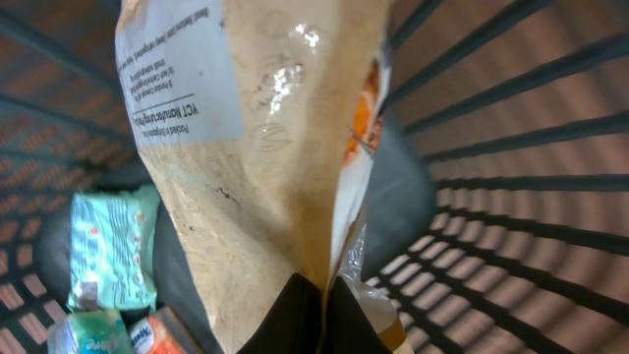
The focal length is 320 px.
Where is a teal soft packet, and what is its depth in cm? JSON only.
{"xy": [112, 284], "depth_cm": 28.9}
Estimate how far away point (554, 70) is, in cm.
15.6
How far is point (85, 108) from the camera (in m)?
0.198
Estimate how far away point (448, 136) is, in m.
0.264
